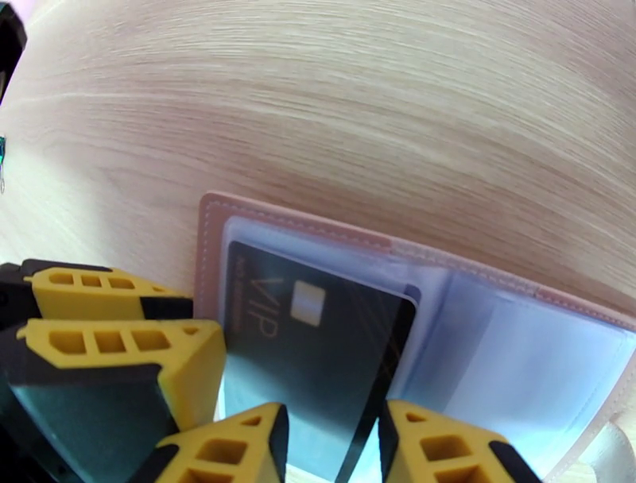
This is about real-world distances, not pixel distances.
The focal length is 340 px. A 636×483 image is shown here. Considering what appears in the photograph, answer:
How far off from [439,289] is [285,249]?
43 millimetres

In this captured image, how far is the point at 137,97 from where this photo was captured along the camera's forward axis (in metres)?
0.117

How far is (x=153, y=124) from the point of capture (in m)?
0.116

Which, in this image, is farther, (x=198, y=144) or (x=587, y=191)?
(x=198, y=144)

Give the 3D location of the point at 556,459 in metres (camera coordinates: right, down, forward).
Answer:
(0.093, 0.086, 0.087)

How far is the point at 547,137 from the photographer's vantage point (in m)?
0.074

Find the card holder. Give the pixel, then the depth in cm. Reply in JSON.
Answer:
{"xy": [334, 230], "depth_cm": 9.3}

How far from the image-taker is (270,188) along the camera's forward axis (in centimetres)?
10.4

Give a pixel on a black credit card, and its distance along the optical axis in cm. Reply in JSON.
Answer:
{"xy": [311, 342], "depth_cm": 9.3}

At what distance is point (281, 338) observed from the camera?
0.316 feet

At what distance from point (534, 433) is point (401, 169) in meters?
0.100

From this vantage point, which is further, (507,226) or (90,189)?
(90,189)

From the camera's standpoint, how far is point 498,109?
78 millimetres

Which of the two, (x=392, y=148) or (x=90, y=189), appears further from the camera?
(x=90, y=189)

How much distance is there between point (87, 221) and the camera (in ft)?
0.473

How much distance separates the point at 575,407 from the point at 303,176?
121mm

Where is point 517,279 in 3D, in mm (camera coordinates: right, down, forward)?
(54, 8, 84)

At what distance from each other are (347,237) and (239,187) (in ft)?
0.138

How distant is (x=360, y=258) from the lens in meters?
0.087
